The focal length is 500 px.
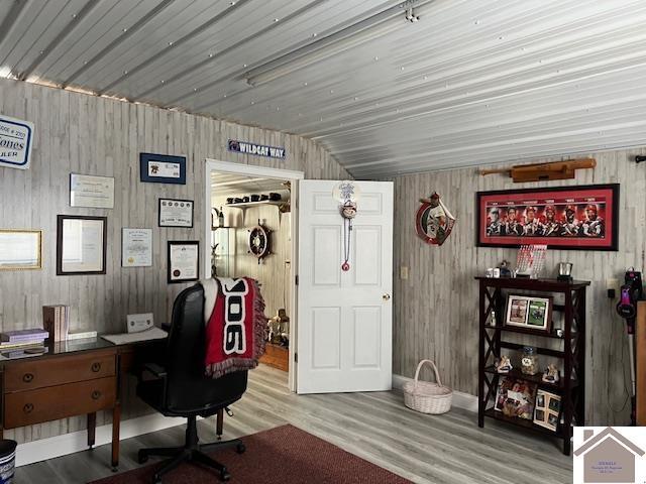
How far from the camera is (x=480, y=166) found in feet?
14.4

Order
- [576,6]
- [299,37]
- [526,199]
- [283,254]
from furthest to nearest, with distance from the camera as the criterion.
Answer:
[283,254] → [526,199] → [299,37] → [576,6]

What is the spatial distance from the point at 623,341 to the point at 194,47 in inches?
135

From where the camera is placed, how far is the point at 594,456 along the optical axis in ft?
7.63

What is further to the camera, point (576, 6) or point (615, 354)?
point (615, 354)

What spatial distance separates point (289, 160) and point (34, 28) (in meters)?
2.54

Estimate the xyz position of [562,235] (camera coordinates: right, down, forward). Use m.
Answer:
(1.86, -0.05, 3.84)

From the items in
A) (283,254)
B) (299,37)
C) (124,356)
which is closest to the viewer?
(299,37)

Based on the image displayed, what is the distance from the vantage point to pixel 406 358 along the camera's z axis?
502cm

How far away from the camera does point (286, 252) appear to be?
6023 mm

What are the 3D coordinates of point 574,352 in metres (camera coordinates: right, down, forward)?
(1.85, 0.81, 3.64)

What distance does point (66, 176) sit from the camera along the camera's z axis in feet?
11.4

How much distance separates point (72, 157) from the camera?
3494 mm

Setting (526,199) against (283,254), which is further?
(283,254)

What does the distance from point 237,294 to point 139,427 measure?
161cm

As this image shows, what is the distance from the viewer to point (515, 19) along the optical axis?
225 centimetres

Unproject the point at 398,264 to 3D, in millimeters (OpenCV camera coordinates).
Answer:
(778, 235, 5129)

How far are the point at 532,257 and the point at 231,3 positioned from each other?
293cm

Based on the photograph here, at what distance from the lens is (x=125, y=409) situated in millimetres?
3740

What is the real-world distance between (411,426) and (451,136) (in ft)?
7.70

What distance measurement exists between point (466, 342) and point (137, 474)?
2.87 meters

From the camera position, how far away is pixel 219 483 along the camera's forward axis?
9.78ft

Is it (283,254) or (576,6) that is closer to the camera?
(576,6)
